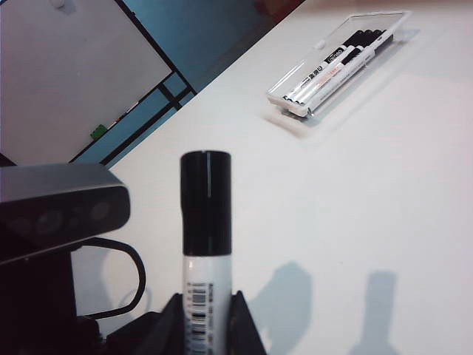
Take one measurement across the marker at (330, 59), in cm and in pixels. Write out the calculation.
Physical size: about 13.2 cm
Edges: (286, 99), (362, 32)
Size in the image = sqrt((362 - 286)^2 + (99 - 32)^2) = 101 px
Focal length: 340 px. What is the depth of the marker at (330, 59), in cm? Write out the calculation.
Depth = focal length * physical size / size in the image = 340 * 13.2 / 101 = 44.4 cm
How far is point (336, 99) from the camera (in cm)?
39.3
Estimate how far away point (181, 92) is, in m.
2.161
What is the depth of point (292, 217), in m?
0.304
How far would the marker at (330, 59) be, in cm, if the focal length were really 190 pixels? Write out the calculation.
Depth = focal length * physical size / size in the image = 190 * 13.2 / 101 = 24.8 cm
